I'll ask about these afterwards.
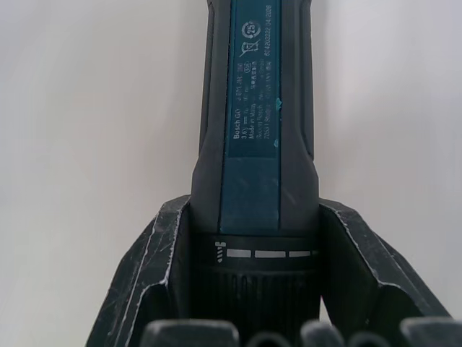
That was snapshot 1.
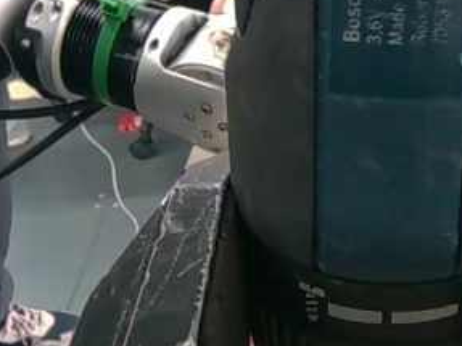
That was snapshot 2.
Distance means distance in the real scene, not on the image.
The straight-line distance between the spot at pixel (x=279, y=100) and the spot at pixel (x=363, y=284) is 2 cm.
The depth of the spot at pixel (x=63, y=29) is 30 cm.
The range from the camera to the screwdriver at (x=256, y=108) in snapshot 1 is 8 cm.
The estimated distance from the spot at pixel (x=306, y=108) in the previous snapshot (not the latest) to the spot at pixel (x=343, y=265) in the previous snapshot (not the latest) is 4 cm.
